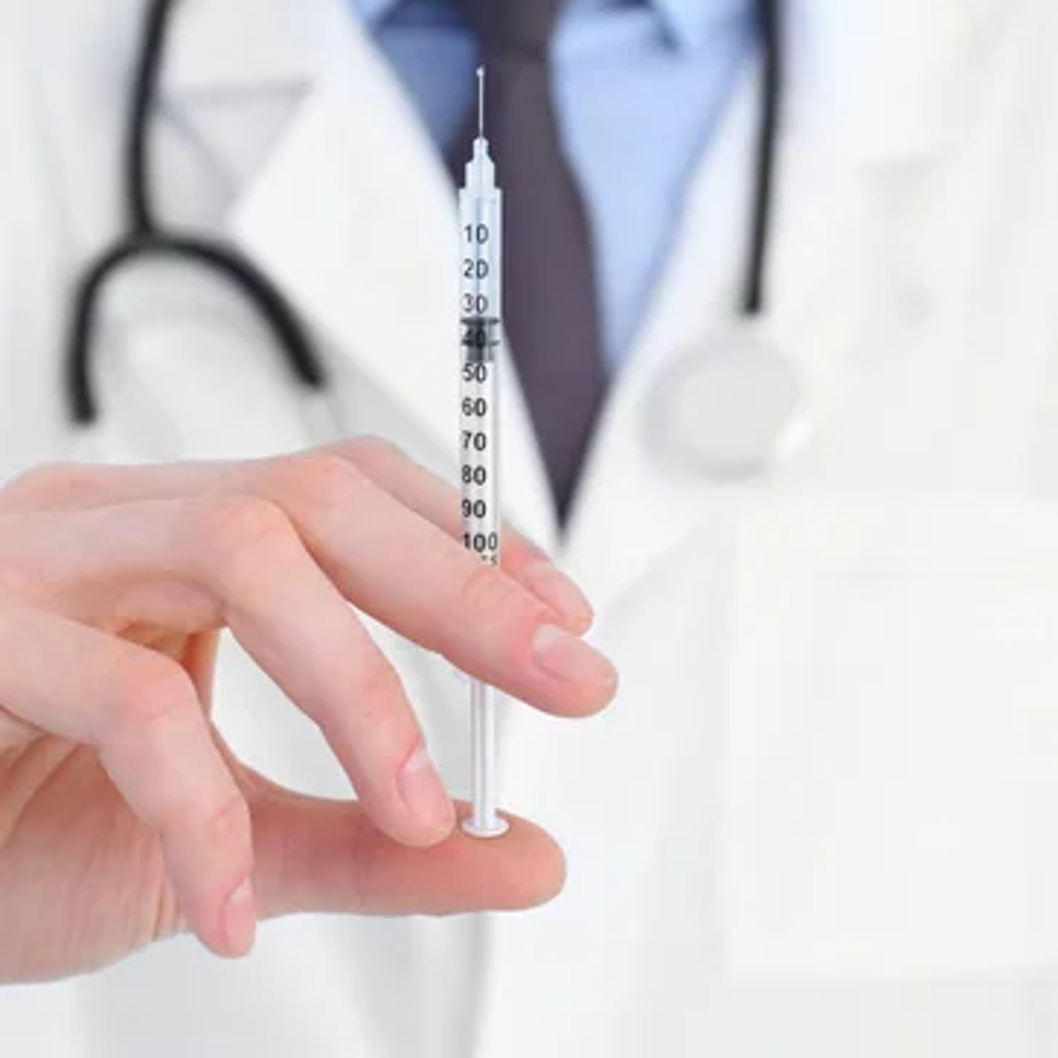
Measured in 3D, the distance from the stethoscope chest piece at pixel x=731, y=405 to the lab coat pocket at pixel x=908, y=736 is 10.5 cm.
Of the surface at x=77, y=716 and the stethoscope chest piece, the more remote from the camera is the stethoscope chest piece.
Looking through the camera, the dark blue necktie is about 68.3 cm away.
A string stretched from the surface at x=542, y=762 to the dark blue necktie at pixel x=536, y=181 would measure 15.7 cm.
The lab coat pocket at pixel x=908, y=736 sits 68.3 cm from the camera.
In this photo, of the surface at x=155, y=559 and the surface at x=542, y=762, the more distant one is the surface at x=542, y=762.
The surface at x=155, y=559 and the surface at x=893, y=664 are 25.8 cm apart.
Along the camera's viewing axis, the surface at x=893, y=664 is 68.3 cm out.
